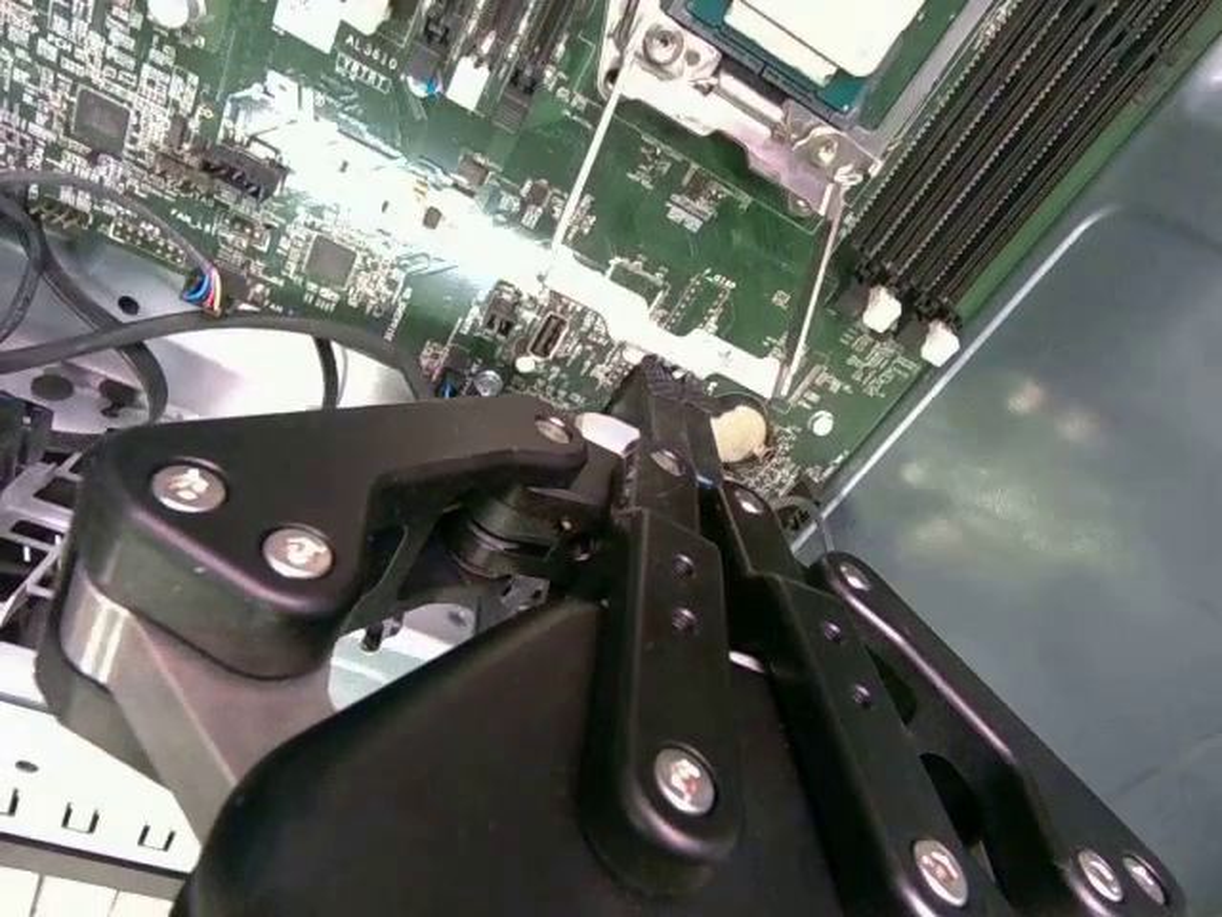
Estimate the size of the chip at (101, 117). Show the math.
Actual span: about 1.3 cm
Endpoints: (93, 149), (107, 98)
Apparent span = sqrt((107 - 93)^2 + (149 - 98)^2) = 53 px
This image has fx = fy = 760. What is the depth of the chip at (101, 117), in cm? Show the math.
Distance from the camera = focal length * actual span / apparent span = 760 * 1.3 / 53 = 18.6 cm
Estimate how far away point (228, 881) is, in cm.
4.8
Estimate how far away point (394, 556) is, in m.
0.097
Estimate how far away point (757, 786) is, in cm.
7.5
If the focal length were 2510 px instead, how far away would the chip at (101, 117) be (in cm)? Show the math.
Distance from the camera = focal length * actual span / apparent span = 2510 * 1.3 / 53 = 61.6 cm
